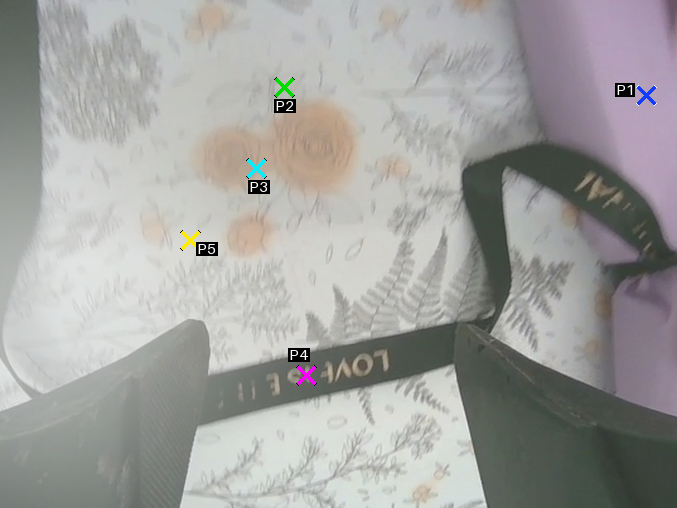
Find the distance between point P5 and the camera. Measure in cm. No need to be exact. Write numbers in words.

twenty-four centimetres

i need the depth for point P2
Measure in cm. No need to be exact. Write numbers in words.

twenty-five centimetres

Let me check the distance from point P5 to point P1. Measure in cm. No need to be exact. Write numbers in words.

twenty-two centimetres

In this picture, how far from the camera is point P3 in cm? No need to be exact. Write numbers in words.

twenty-five centimetres

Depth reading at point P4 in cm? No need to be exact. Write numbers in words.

twenty-six centimetres

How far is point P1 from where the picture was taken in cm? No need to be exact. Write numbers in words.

twenty-three centimetres

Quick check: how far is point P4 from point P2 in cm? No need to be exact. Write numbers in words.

fifteen centimetres

